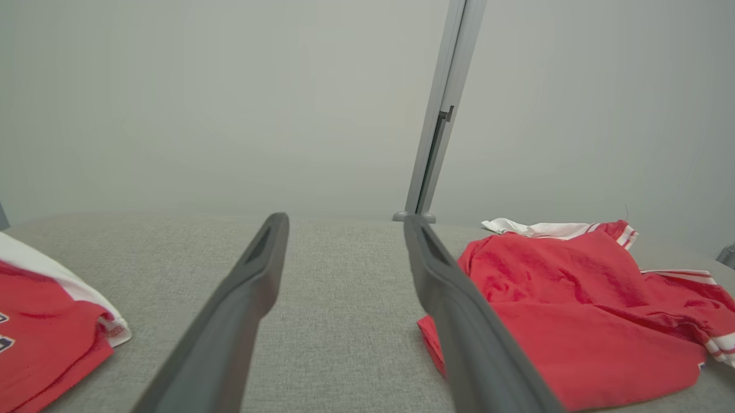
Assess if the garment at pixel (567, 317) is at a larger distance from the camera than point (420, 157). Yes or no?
no
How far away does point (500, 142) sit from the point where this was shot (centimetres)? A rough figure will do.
71 centimetres
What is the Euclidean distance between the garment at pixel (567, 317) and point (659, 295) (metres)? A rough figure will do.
0.17 metres
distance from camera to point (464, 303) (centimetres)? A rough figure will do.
7 centimetres
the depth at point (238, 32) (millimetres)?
553 millimetres
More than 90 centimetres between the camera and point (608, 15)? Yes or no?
no
